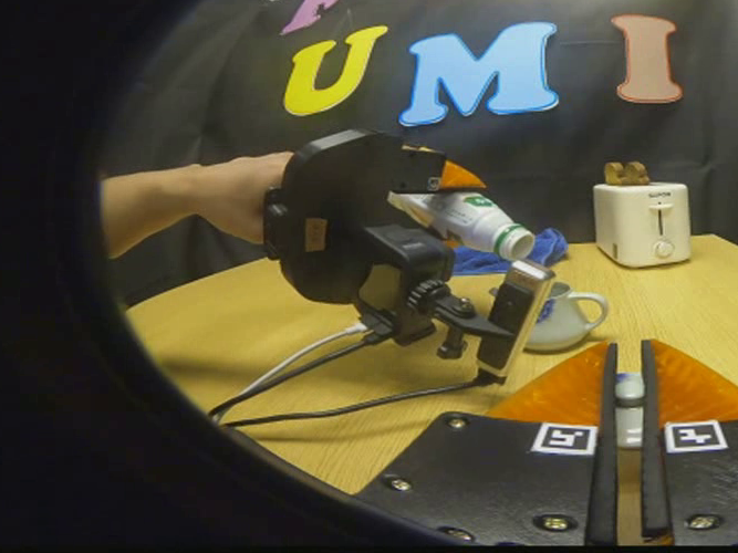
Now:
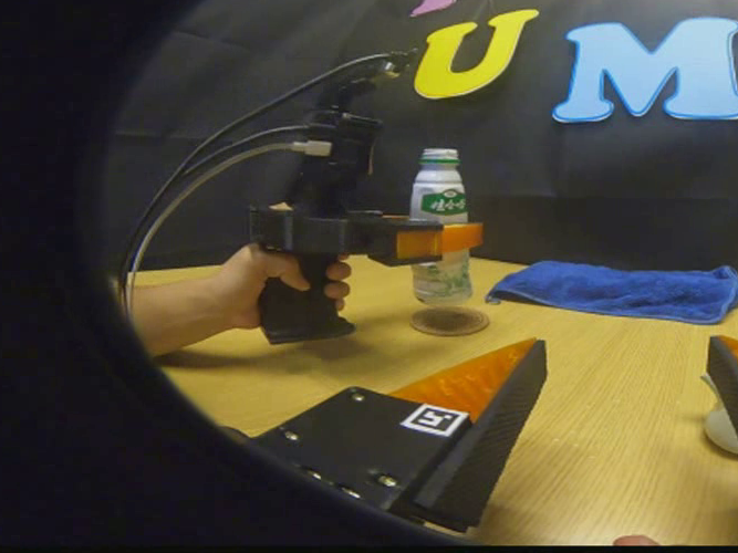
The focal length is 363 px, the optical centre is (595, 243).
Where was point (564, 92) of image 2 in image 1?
[408, 100]
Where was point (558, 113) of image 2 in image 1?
[403, 118]
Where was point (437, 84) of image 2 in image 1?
[303, 102]
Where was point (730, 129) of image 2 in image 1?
[544, 118]
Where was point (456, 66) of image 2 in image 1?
[318, 84]
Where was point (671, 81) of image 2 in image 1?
[492, 83]
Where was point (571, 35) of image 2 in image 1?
[413, 48]
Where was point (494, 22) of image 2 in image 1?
[349, 40]
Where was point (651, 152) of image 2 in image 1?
[480, 143]
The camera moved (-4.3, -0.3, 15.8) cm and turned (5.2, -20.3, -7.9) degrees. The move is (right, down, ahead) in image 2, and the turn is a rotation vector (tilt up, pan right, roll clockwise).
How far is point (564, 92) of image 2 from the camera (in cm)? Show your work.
Same point in image 1: (408, 100)
Lens distortion: too large to triangulate
Estimated depth ≈ 60.7 cm
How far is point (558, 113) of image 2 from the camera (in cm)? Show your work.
Same point in image 1: (403, 118)
Lens distortion: too large to triangulate
Estimated depth ≈ 61.1 cm
